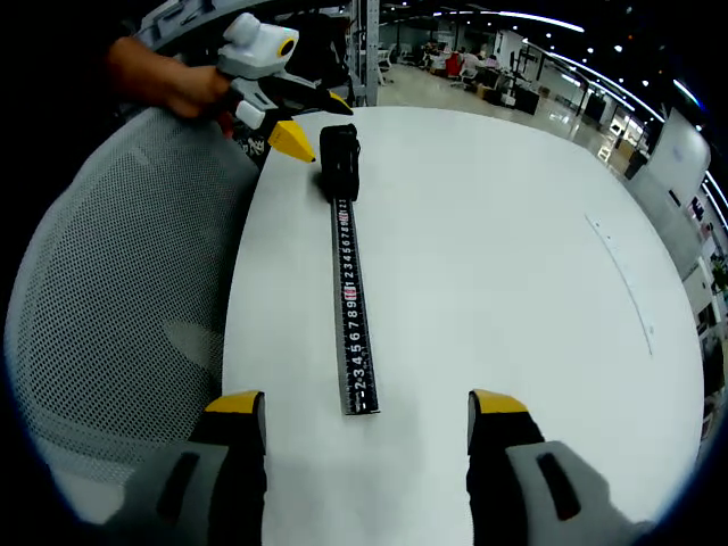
- What's the camera depth reading for the blade at (348, 297)? A rough figure will do. Say it as you would aloud.
- twenty-one centimetres
- Looking at this photo, what's the depth of the surface at (428, 388)? A rough figure will do. Say it as you would aloud.
- eighteen centimetres
- Judge whether the surface at (406, 445) lies more than 7 centimetres away from the camera. (Y/N)
- Y
- Depth to the surface at (537, 388), please. A rough figure will do. Say it as you would aloud.
- seventeen centimetres
- The surface at (346, 246) is how far from the surface at (347, 168)? A rough figure will do. Say it as you would aloud.
- nine centimetres
- Which object has the greater depth, the surface at (347, 168) or the surface at (263, 311)?
- the surface at (347, 168)
- What is the depth value of the surface at (346, 246)? A rough figure will do. Say it as you would aloud.
- twenty-four centimetres
